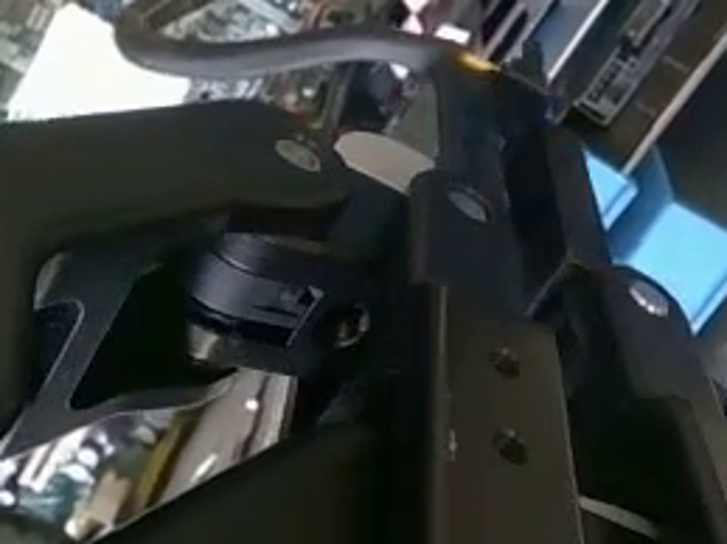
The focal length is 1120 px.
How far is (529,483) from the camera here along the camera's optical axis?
82 millimetres

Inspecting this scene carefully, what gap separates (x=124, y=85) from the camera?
0.349 meters

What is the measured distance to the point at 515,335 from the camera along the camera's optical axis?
3.90 inches

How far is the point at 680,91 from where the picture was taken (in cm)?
20.5

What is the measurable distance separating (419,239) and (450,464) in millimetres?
34

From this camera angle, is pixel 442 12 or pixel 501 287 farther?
pixel 442 12

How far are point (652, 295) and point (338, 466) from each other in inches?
1.97

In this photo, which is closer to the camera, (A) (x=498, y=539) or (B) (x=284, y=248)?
(A) (x=498, y=539)

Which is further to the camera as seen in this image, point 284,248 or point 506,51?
point 506,51

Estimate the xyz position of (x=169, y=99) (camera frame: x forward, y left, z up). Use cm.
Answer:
(34.7, 5.9, 5.4)

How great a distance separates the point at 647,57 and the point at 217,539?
151 mm

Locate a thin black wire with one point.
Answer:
(147, 35)

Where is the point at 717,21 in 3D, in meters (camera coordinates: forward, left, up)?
(0.197, -0.065, 0.046)

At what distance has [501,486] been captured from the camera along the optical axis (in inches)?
3.18

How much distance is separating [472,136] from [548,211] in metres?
0.016

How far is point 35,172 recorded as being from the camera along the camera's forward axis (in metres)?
0.093

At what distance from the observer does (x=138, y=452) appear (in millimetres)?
421

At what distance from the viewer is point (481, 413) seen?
0.087 metres
